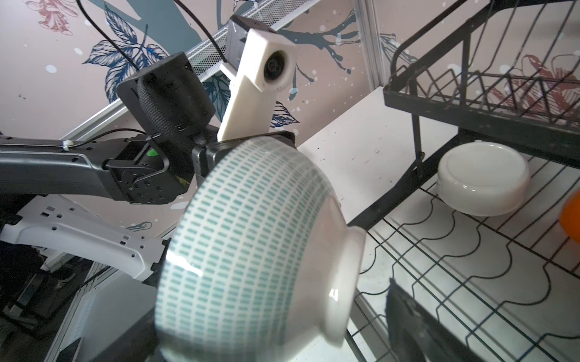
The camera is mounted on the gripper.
With respect to the camera, is the mint-green patterned bowl seen at x=226, y=317 moved farther or closer when it's brought to the white bowl seen at x=484, y=171? Format: JSON
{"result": "farther"}
To get to the white bowl seen at x=484, y=171 in this view, which way must the mint-green patterned bowl seen at x=226, y=317 slide, left or right? Format: JSON
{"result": "right"}
To put the white bowl seen at x=484, y=171 at the mint-green patterned bowl seen at x=226, y=317, which way in the frame must it move? Answer with up or down. Format: JSON
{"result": "down"}
